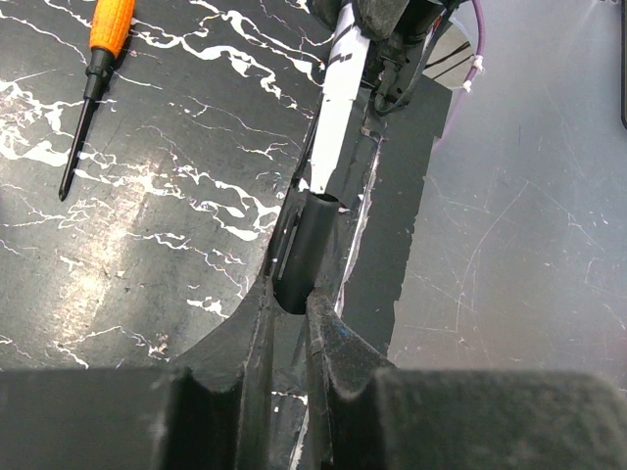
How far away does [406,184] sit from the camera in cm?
41.1

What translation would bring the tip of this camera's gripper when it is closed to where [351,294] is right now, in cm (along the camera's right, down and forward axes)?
(4.0, 3.1, 21.4)

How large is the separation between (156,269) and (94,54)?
0.576 ft

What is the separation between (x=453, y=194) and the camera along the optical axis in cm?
42.9

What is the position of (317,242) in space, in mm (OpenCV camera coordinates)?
(1, 2, 132)

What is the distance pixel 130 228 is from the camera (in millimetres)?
314

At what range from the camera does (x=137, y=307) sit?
30.2cm

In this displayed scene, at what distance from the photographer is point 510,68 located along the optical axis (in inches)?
19.95

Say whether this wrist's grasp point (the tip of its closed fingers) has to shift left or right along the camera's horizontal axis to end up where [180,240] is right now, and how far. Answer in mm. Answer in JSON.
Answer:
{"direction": "left", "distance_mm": 95}

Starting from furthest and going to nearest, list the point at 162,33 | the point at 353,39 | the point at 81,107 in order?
the point at 162,33, the point at 81,107, the point at 353,39

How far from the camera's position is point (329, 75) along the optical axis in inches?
4.66

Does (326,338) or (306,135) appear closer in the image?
(326,338)

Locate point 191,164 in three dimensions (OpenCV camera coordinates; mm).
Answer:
(-100, -58, 343)

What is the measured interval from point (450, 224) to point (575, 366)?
0.638 feet

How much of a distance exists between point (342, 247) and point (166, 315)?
0.16 meters

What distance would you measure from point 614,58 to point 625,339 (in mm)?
377

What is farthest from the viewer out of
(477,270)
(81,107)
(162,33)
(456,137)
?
(456,137)

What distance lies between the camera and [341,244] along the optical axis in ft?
1.22

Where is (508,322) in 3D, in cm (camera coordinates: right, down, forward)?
(18.9, 8.5, 41.5)

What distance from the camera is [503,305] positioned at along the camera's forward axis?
41.7 centimetres

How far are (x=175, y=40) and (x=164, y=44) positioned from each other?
11 mm

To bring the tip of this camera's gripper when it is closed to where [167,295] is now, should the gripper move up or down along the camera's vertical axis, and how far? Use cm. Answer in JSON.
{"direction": "down", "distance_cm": 2.6}

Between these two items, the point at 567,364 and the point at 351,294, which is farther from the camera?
the point at 567,364

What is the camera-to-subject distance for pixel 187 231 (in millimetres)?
329

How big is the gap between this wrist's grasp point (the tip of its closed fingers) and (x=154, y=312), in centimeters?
19.4
